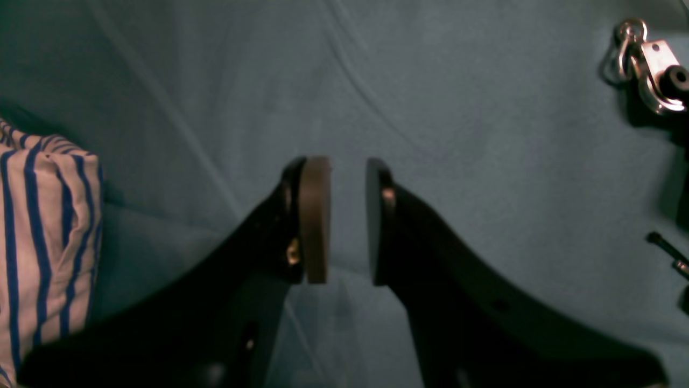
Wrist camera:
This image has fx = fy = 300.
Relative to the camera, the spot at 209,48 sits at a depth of 21.2 cm.
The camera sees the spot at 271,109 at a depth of 20.1 cm.
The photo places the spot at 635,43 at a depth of 17.4 cm.
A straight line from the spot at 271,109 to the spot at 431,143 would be 10.9 cm long.
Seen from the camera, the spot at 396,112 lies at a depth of 19.3 cm.
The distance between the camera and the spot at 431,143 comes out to 18.8 cm.
